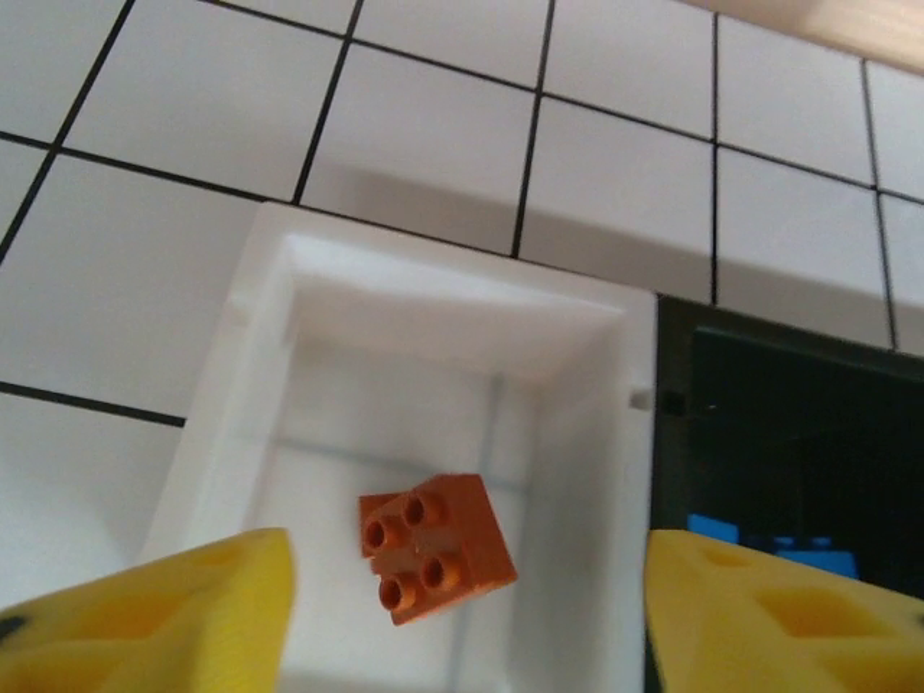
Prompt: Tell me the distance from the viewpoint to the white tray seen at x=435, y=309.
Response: Approximately 7 inches.

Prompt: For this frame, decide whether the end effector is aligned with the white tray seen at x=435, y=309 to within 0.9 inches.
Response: Yes.

